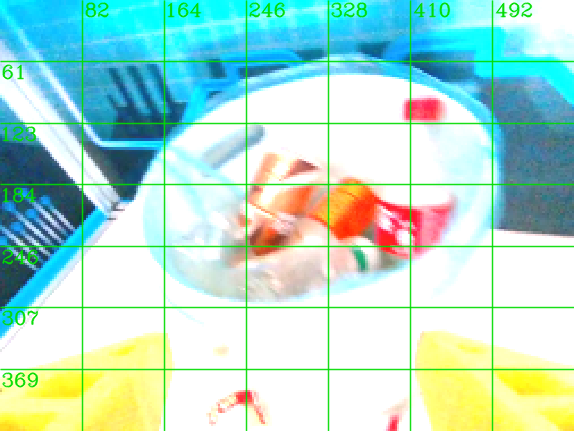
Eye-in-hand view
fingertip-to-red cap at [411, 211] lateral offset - right: 9.8 centimetres
